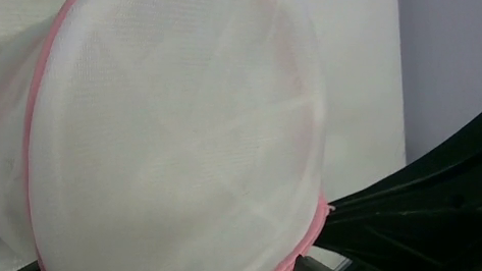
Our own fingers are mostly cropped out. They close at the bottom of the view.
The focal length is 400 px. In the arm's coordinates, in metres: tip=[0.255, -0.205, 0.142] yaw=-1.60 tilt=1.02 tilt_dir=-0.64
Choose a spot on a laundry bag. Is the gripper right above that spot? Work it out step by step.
Laundry bag: pixel (148, 123)
Where the gripper would land: (180, 259)
Error right in the picture ~ -0.016 m
Error up in the picture ~ 0.049 m
Picture right, in the arm's axes = (cos(yaw), sin(yaw)) = (cos(-1.60), sin(-1.60)) = (-0.029, -1.000)
Picture up, in the arm's axes = (-sin(yaw), cos(yaw)) = (1.000, -0.029)
Move = error right * picture right + error up * picture up = -0.016 * (-0.029, -1.000) + 0.049 * (1.000, -0.029) = (0.049, 0.015) m
New position = tip + move = (0.255, -0.205) + (0.049, 0.015) = (0.304, -0.190) m
Distance to move = sqrt(0.049**2 + 0.015**2) = 0.051 m
Lined up (within 0.02 m)? 0.051 >= 0.02, so no
